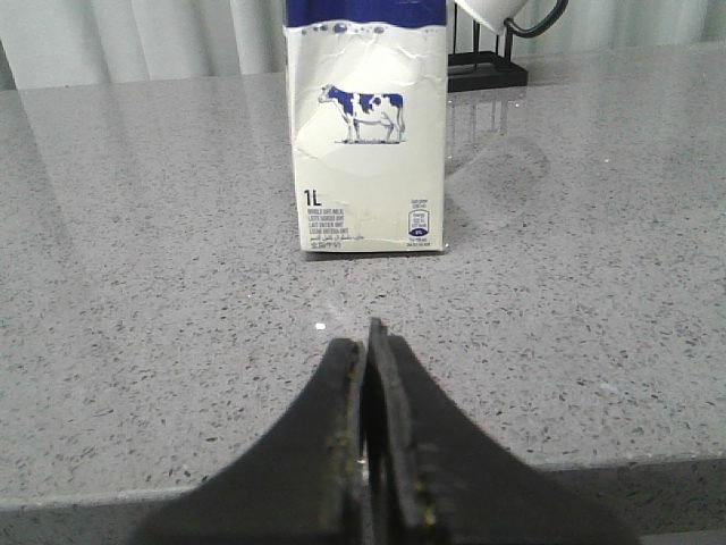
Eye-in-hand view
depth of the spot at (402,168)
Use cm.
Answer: 26.5cm.
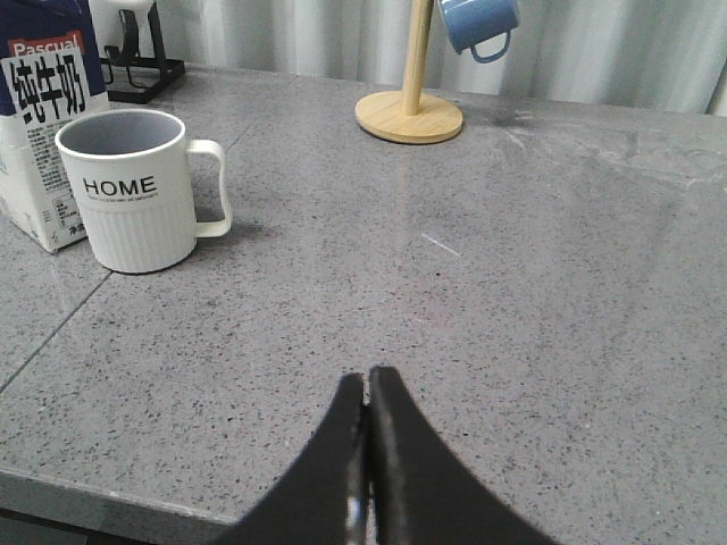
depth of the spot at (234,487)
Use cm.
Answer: 28.1cm.
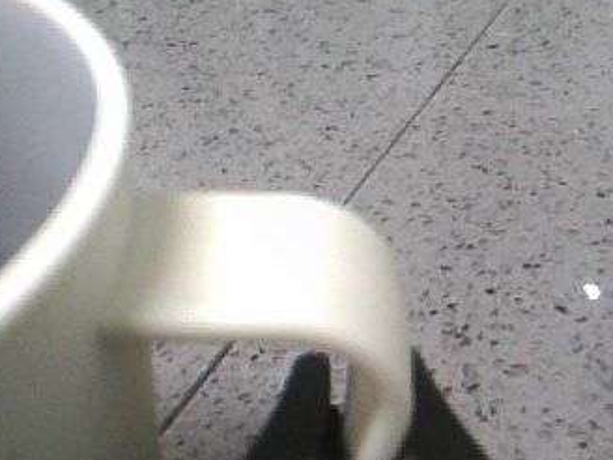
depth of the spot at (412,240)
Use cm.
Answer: 21.8cm.
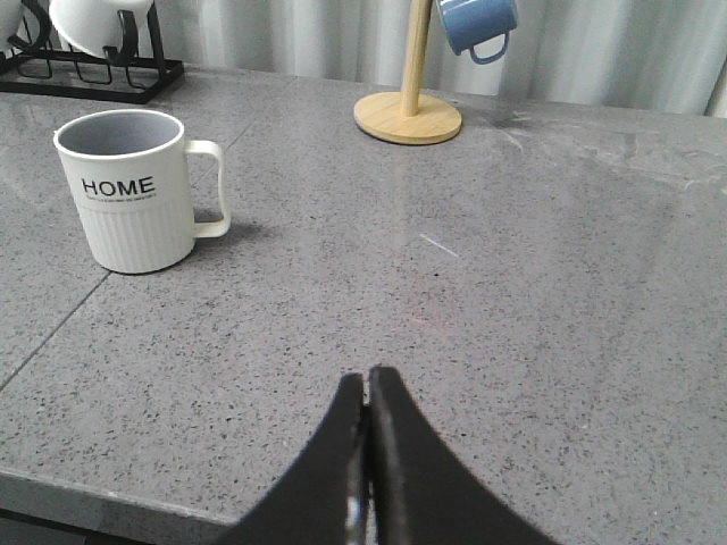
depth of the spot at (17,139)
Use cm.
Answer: 58.7cm.
